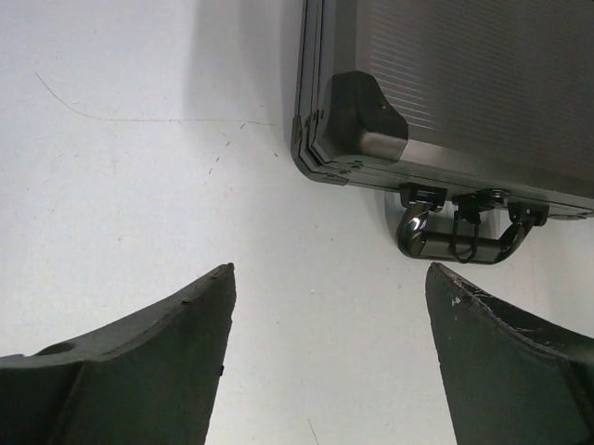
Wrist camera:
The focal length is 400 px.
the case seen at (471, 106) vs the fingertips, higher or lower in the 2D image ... higher
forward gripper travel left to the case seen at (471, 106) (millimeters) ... 167
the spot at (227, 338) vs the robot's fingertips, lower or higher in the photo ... lower
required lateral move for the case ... right
